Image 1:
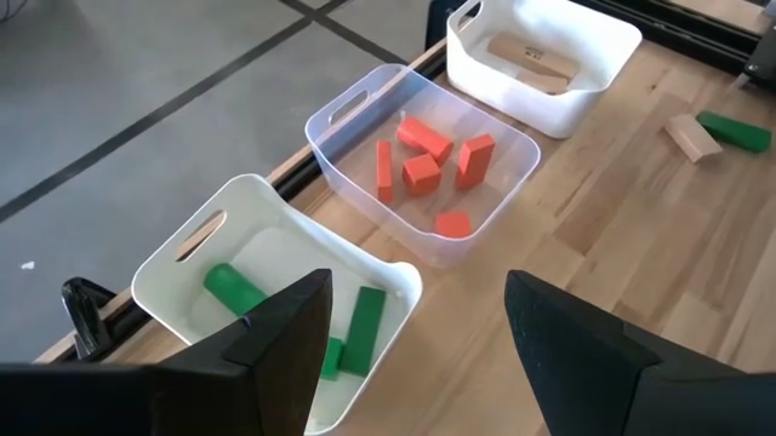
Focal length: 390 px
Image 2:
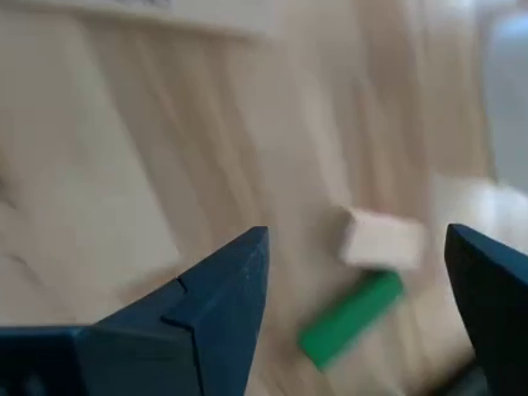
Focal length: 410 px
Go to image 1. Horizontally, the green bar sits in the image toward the left.
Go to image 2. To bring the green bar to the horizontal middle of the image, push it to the left.
